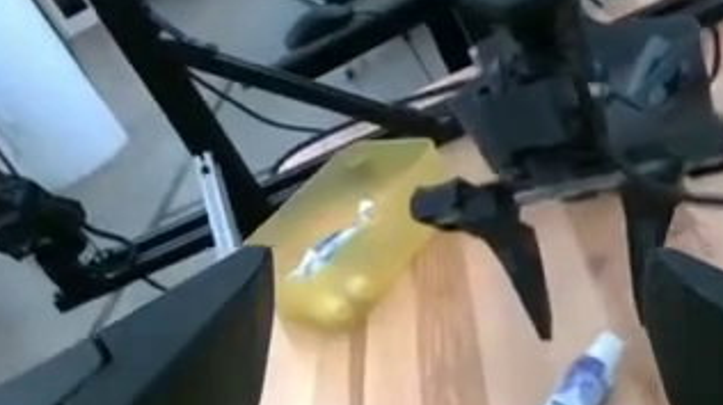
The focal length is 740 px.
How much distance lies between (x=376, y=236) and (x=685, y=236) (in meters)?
0.239

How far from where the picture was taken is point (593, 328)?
1.579 feet

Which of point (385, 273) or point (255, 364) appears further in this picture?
point (385, 273)

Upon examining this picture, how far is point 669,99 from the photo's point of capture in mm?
557

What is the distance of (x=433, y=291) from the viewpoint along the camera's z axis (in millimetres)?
599

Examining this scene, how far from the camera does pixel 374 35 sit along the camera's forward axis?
1.154 metres

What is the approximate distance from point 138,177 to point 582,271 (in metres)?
3.919

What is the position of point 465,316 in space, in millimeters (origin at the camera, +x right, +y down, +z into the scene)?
(78, 84, 554)

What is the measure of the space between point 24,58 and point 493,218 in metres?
4.430

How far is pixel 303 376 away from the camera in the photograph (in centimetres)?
59.4

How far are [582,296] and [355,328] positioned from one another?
0.189 meters

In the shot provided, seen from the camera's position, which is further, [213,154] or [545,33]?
[213,154]

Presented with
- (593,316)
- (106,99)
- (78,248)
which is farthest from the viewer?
(106,99)

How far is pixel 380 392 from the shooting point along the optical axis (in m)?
0.535

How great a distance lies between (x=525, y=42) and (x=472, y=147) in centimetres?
36.9

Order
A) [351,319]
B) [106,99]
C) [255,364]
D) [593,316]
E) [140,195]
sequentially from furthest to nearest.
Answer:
[106,99]
[140,195]
[351,319]
[593,316]
[255,364]

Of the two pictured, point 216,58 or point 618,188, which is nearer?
point 618,188

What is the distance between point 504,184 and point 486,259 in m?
0.184

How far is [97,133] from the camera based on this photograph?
180.33 inches

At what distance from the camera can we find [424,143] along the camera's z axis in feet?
2.206

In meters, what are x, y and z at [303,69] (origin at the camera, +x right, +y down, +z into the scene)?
(-0.090, -0.209, 1.162)

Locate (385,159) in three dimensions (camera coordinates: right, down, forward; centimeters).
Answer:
(2.4, -4.3, 71.9)

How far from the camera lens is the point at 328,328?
0.628m
